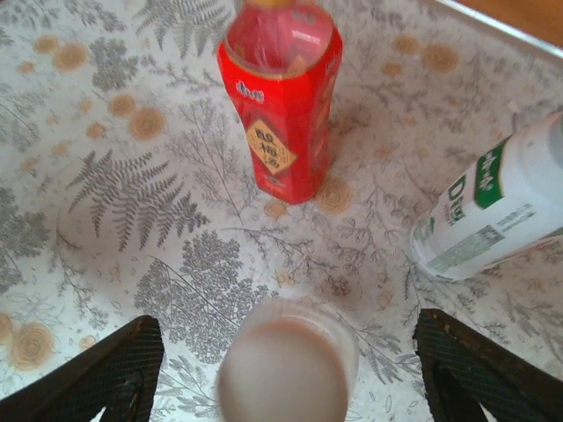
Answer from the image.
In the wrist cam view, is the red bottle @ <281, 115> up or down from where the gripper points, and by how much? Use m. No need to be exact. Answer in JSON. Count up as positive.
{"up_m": 0.03}
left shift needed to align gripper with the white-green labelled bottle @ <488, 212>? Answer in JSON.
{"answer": false}
